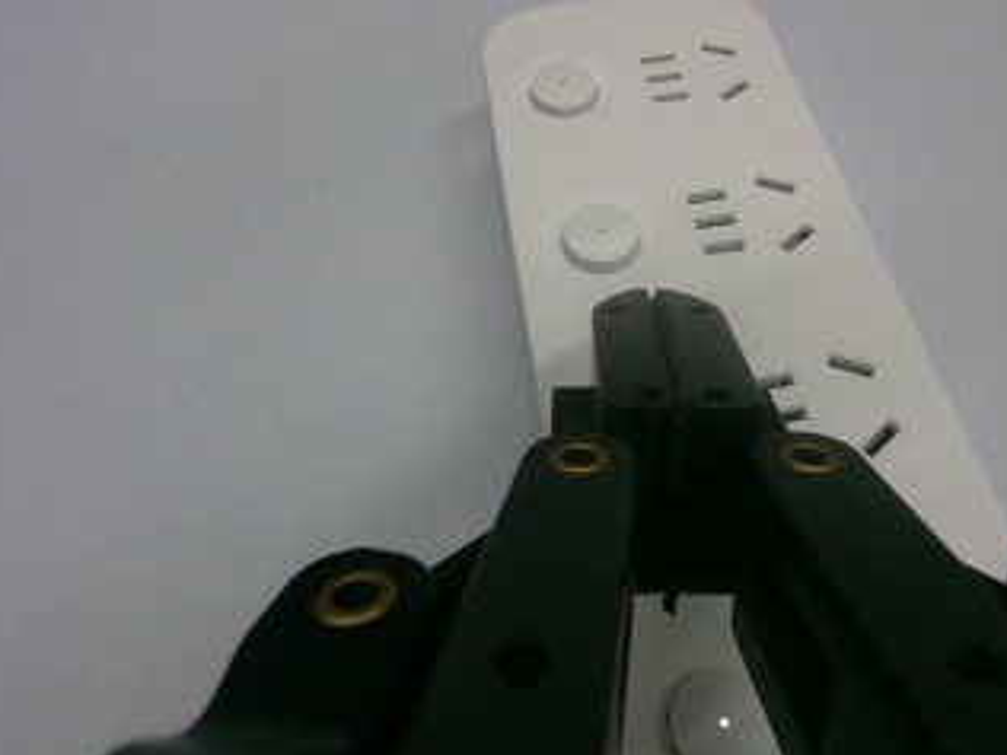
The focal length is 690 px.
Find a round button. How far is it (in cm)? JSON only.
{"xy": [562, 84], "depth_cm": 15.0}
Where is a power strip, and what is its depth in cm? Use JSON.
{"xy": [673, 186], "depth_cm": 14.0}
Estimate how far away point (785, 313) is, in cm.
12.6
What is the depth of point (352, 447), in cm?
14.5
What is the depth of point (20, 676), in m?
0.125
